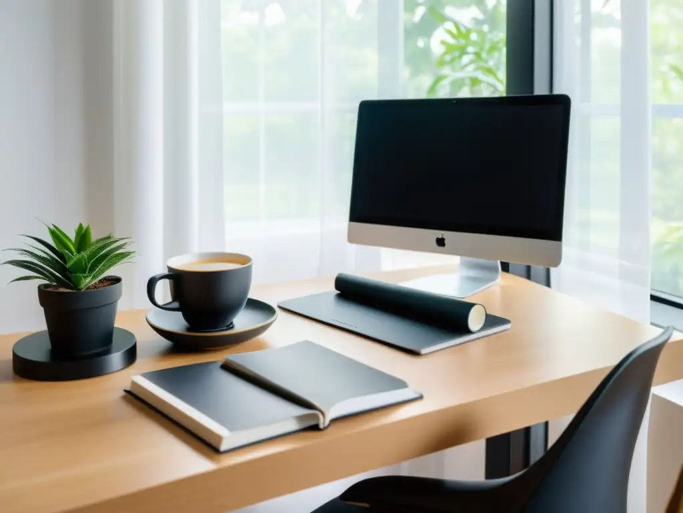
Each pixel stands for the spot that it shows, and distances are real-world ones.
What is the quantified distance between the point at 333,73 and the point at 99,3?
580mm

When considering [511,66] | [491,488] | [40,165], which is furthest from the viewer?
[511,66]

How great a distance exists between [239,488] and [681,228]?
134 centimetres

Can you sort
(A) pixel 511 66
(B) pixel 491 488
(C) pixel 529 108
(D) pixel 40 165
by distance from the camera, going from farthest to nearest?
(A) pixel 511 66
(D) pixel 40 165
(C) pixel 529 108
(B) pixel 491 488

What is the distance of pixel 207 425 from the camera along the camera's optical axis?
822mm

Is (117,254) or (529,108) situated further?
(529,108)

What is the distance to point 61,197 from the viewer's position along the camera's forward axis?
1.72 metres

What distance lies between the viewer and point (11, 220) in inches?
66.0

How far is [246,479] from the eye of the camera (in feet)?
2.58

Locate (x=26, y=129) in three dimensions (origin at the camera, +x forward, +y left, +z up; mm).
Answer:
(1664, 709, 286)

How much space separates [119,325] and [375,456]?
1.83 ft

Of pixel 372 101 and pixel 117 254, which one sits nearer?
pixel 117 254

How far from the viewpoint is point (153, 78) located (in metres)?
1.66

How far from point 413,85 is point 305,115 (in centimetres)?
35

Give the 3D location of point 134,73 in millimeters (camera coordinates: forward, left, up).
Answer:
(1651, 462, 407)

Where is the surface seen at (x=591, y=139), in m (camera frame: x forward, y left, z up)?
(1.77, -0.60, 0.28)

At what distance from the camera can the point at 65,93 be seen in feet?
5.55

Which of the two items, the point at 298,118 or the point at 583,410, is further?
the point at 298,118

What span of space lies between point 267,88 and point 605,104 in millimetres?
821

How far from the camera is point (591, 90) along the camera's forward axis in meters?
1.78

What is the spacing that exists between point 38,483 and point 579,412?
556mm

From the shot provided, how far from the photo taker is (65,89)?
5.54 feet

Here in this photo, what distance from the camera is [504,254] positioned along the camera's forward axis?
145 cm
